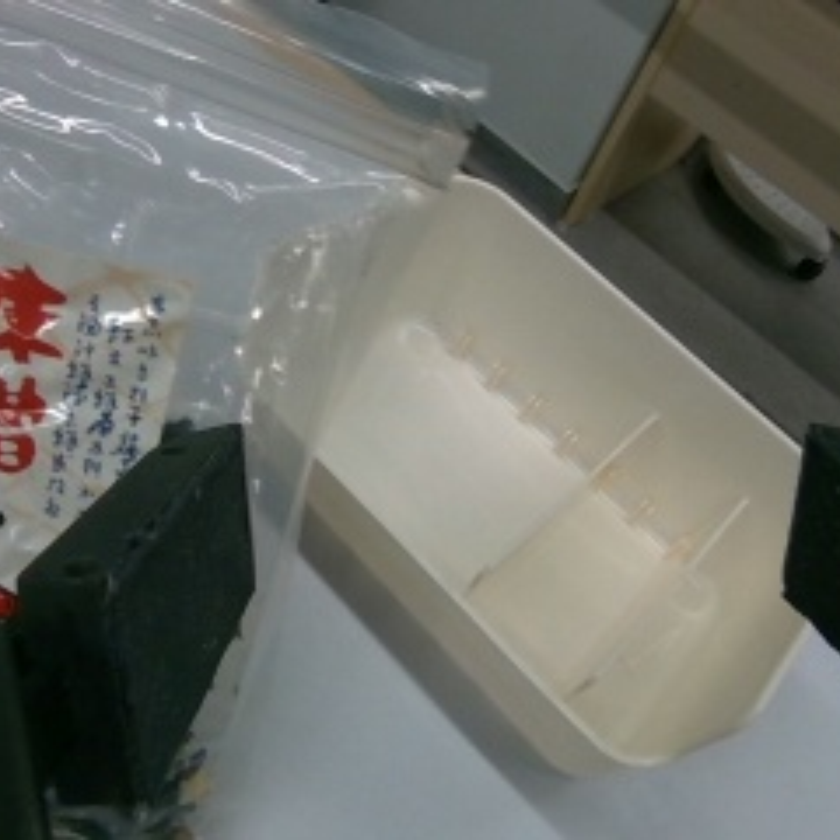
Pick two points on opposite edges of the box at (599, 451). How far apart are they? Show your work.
Physical span: about 15.7 cm
Endpoints: (425, 625), (693, 358)
Span in pixels = sqrt((693 - 425)^2 + (625 - 358)^2) = 378 px
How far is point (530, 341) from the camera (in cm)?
37.1
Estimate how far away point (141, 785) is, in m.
0.067
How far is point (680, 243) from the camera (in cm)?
168.7
